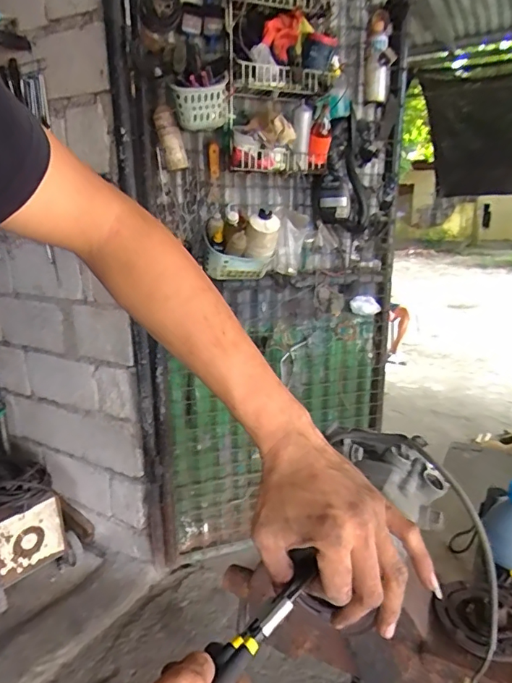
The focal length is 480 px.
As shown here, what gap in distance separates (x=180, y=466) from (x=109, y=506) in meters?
0.36

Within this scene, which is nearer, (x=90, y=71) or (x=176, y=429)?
(x=90, y=71)

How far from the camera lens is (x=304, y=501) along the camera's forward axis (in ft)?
1.19

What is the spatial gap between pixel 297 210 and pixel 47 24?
91.0 centimetres

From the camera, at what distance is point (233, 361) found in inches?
15.95

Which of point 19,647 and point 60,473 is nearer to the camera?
point 19,647

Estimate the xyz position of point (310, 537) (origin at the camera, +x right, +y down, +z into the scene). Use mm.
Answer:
(39, 141, 345)

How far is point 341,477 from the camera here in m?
0.38

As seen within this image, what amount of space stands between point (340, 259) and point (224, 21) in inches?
31.40

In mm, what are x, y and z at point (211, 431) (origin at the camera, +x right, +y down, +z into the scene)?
(-158, 319, 1702)

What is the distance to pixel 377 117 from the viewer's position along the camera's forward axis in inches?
62.70

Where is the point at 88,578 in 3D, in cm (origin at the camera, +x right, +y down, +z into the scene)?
(-61.1, 86.4, 175.1)

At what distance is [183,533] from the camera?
174.0 cm

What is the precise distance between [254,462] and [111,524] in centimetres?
60.3

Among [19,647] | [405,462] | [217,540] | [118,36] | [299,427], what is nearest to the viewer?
[299,427]

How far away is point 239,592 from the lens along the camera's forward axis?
0.59 metres

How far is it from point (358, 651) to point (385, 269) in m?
1.42

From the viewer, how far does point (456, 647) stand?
44.2cm

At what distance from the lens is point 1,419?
1.96 meters

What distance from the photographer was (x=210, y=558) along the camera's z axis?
5.825 ft

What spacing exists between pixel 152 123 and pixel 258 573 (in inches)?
47.43

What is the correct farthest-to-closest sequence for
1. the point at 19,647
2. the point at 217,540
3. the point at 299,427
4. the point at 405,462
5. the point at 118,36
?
the point at 217,540
the point at 19,647
the point at 118,36
the point at 405,462
the point at 299,427
